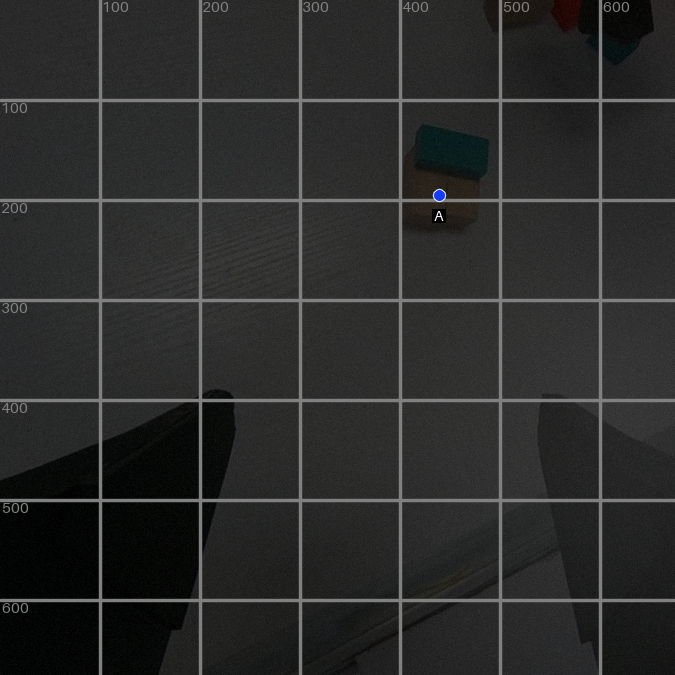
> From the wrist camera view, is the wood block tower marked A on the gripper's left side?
no
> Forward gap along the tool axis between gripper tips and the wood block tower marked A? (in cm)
approximately 23.7 centimeters
